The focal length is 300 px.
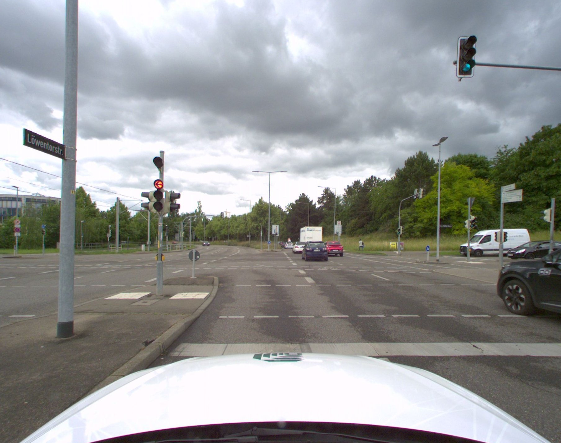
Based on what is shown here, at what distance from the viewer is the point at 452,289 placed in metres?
9.04

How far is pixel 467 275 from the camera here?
12515 millimetres

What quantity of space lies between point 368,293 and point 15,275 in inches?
636

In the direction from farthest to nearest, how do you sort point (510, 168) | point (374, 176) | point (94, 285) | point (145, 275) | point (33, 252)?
point (374, 176)
point (510, 168)
point (33, 252)
point (145, 275)
point (94, 285)

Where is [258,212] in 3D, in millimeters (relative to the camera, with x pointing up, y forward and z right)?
(1723, 63527, -4870)

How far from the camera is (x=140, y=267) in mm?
17849

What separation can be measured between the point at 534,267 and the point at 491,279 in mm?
6250

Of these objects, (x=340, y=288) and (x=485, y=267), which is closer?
(x=340, y=288)

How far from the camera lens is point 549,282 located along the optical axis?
17.8ft

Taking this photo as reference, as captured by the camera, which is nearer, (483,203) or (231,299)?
(231,299)

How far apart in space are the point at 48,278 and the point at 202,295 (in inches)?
355

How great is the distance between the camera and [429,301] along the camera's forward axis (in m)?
7.40

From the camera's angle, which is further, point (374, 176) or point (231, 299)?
point (374, 176)

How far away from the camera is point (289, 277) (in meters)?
12.2

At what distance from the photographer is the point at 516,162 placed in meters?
48.4

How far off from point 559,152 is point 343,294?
51714 millimetres

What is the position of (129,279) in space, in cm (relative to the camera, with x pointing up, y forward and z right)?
(-230, 1171, -603)

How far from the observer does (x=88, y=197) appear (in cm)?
6226

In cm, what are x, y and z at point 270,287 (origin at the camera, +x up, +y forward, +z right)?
(-212, 961, -34)

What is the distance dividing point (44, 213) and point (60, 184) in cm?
6642

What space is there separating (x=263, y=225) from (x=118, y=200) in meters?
36.0

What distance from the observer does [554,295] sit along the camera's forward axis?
5274 mm

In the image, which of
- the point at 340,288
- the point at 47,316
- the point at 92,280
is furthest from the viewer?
the point at 92,280
